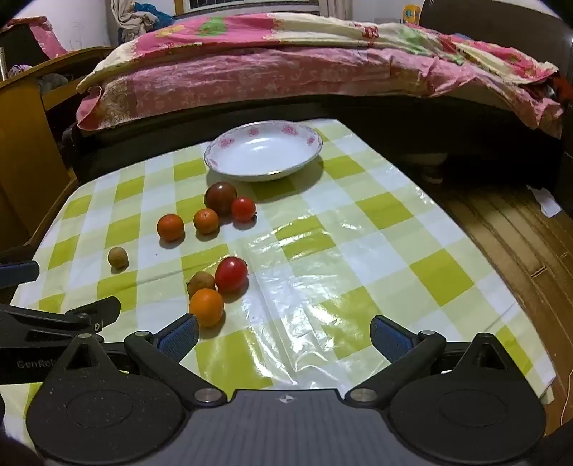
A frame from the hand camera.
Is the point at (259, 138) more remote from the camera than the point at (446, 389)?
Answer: yep
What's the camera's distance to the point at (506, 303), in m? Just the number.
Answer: 0.207
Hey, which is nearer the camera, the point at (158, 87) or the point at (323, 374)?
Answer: point at (323, 374)
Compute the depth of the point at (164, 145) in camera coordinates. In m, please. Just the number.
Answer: 0.456
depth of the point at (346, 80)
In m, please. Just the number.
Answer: 0.454
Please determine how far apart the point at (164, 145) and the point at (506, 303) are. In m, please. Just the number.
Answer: 0.602
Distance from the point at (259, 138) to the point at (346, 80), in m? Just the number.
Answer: 0.228
